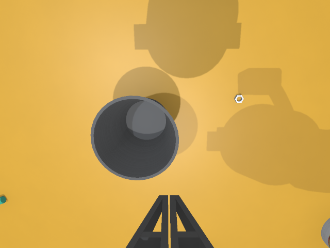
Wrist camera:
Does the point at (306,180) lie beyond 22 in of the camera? No
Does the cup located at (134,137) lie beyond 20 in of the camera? No
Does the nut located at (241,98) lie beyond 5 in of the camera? Yes
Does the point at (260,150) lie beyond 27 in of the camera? No
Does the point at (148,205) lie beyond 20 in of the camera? No
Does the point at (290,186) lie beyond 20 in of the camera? No
